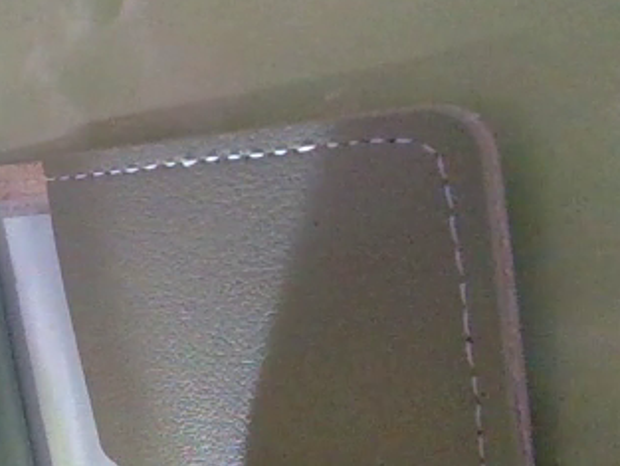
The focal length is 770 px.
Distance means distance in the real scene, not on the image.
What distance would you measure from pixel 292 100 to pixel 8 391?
0.204ft

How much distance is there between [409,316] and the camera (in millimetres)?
77

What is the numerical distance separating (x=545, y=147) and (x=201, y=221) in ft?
0.122

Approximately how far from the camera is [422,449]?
79 mm

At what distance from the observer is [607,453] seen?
0.075 meters

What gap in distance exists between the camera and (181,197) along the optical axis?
8.8 centimetres

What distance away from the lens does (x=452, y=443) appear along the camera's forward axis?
0.078 m

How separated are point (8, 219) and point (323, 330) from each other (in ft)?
0.167

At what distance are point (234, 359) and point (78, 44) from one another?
46 millimetres

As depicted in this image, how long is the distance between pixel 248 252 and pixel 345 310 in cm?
1.3

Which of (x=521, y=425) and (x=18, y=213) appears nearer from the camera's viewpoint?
(x=521, y=425)

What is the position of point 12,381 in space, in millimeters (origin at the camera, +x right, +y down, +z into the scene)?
(-44, 22, 110)

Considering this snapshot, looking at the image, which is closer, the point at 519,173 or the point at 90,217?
the point at 519,173

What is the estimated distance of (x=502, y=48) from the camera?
0.072 m

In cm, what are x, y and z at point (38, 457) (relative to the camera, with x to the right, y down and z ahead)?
(-4.1, 3.4, 11.2)

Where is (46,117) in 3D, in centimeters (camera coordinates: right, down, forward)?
(-3.7, -1.6, 10.4)

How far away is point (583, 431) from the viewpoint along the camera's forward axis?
0.075 metres

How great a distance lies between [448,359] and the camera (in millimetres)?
76

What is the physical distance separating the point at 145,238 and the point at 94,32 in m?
0.028

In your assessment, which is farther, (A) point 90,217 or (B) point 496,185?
(A) point 90,217

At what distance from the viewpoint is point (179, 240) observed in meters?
0.089
